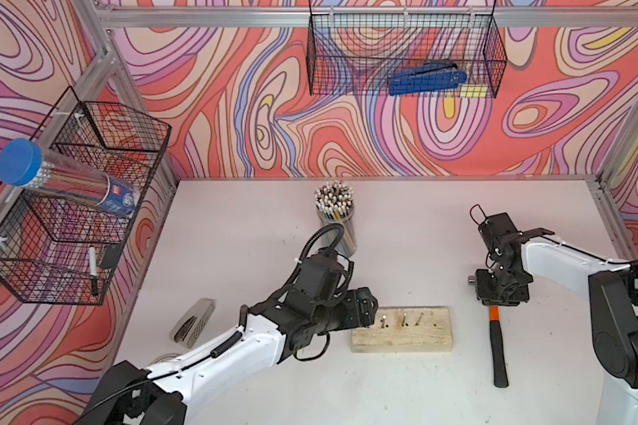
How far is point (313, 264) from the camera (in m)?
0.67
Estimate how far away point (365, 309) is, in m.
0.79
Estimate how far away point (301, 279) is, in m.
0.68
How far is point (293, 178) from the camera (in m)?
1.26
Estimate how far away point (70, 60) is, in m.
0.86
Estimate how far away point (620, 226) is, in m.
1.19
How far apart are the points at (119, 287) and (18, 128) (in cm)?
41.4
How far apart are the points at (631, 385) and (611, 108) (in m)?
0.80
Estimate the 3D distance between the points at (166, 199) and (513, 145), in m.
0.94
